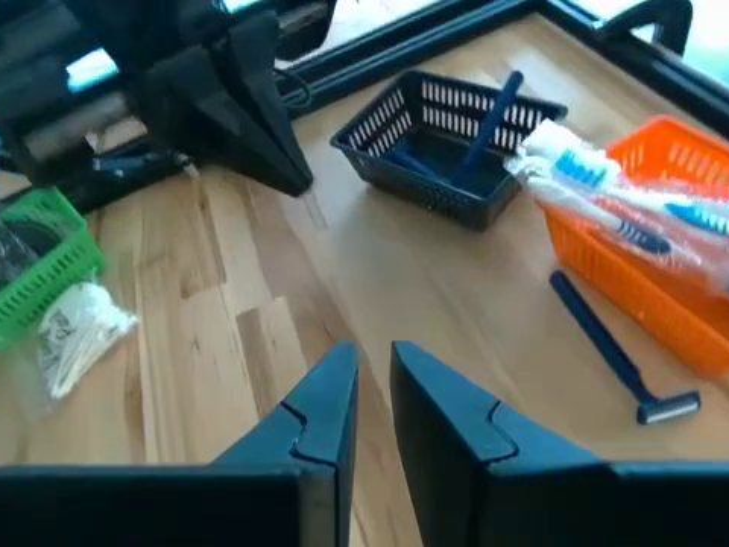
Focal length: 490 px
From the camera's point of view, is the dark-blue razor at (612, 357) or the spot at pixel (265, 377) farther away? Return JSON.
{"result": "spot at pixel (265, 377)"}
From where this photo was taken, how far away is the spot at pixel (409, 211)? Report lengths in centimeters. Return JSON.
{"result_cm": 42.9}
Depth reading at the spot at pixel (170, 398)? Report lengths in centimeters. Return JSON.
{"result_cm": 37.4}
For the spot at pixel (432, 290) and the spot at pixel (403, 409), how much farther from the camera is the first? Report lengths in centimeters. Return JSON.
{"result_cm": 28.6}
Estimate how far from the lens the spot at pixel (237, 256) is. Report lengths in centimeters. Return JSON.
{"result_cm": 44.5}
